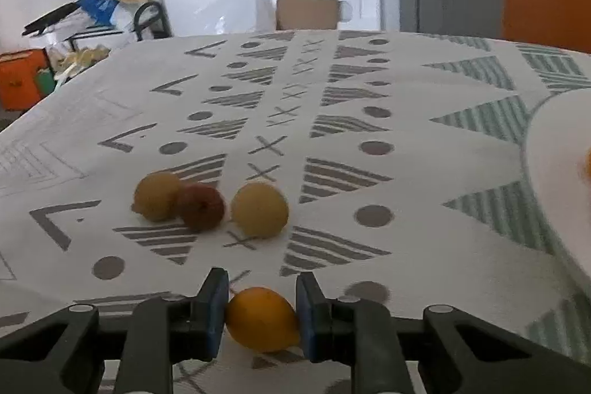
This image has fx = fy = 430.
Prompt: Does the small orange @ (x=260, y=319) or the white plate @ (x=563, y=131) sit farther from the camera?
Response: The white plate.

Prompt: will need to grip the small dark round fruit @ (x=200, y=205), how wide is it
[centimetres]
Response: Approx. 2.6 centimetres.

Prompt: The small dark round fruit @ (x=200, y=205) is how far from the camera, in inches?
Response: Approx. 8.5 inches.

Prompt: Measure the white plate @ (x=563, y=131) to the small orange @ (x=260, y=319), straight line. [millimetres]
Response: Approx. 195 millimetres.

